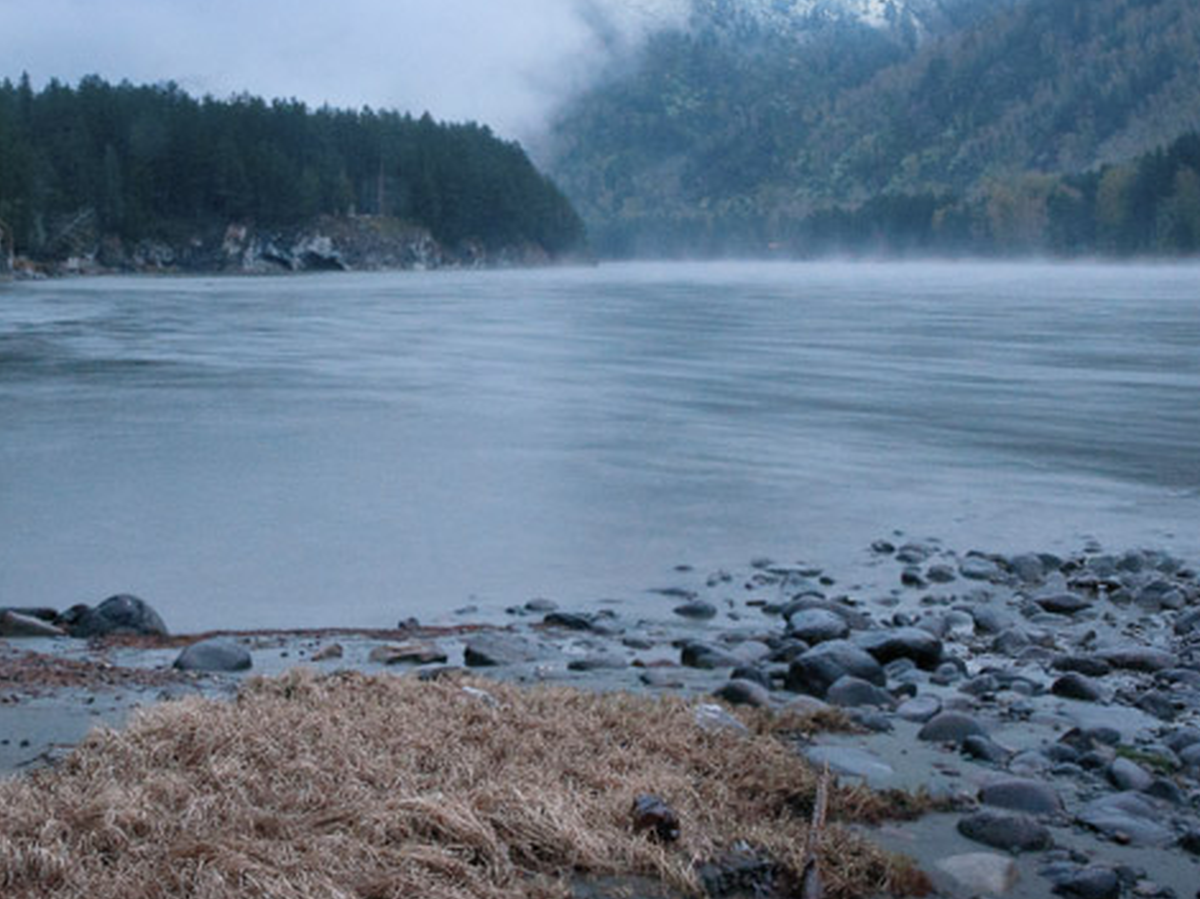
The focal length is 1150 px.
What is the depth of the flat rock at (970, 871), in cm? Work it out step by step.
Endpoints: (935, 871), (1016, 871)
Physical span ~ 35.2 cm
Span in pixels = 1016 - 935 = 81 px
Depth = focal length * physical span / span in pixels = 1150 * 35.2 / 81 = 499.8 cm
